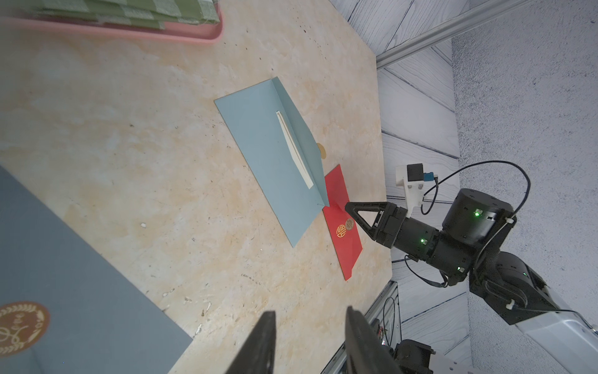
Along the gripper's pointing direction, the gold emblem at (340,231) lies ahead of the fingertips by 12.6 inches.
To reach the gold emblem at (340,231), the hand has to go right.
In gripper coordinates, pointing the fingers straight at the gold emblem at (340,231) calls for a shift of 3.0 inches right and 7.2 inches down.
